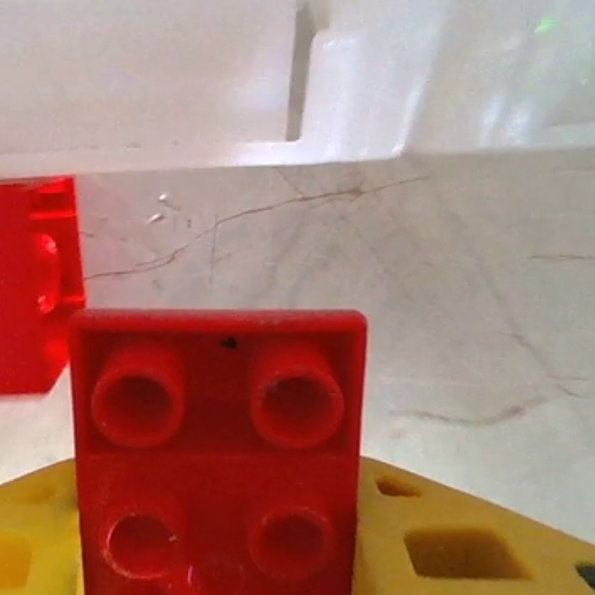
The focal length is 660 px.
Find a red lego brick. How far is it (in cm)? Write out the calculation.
Position in the image: (217, 419)
Endpoints: (78, 480), (357, 480)
Size in the image = 357 - 78 = 279 px
True size ≈ 3.1 cm
Distance from the camera = focal length * true size / size in the image = 660 * 3.1 / 279 = 7.3 cm
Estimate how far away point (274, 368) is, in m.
0.068
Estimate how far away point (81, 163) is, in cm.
9.0
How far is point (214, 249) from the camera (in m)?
0.124
